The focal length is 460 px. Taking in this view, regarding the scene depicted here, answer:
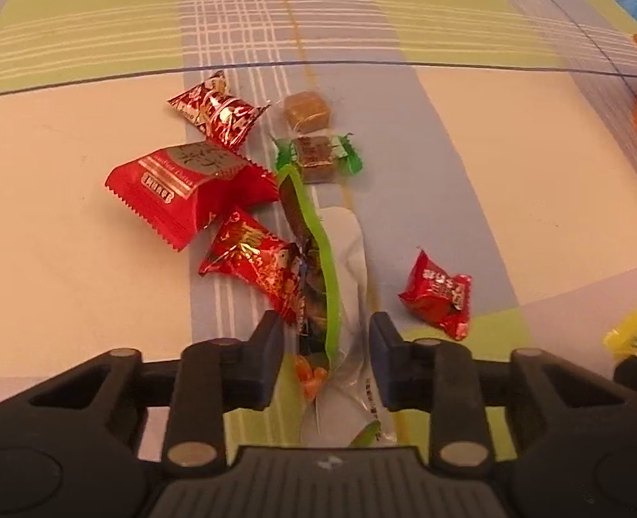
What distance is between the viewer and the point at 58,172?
20.8cm

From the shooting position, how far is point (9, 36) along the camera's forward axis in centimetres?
25.4

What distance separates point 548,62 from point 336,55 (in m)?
0.184

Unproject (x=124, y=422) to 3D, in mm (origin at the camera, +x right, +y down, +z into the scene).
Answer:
(-36, 32, 79)

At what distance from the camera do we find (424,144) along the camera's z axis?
0.824 ft

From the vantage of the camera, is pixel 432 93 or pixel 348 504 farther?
pixel 432 93

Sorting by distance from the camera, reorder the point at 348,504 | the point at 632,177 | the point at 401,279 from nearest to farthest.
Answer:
the point at 348,504 < the point at 401,279 < the point at 632,177

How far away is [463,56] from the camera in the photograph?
0.303m

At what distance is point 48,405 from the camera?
7.6cm

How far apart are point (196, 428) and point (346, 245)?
5.59 inches

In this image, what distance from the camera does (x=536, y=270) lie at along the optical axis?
220mm

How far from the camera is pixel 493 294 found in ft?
0.688

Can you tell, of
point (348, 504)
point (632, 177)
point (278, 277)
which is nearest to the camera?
point (348, 504)

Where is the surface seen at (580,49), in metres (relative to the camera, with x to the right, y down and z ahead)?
(0.241, -0.186, 0.346)

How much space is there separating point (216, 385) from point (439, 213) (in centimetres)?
17.1

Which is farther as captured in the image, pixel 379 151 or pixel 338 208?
pixel 379 151

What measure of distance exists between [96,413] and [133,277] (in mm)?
126

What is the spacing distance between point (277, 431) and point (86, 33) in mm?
276

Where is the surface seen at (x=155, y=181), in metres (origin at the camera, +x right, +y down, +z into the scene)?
(-0.065, -0.030, 0.175)

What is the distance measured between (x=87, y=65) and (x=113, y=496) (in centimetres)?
27.4

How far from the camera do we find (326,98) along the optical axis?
258 millimetres

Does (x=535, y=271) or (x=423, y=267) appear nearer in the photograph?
(x=423, y=267)

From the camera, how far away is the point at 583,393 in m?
0.080
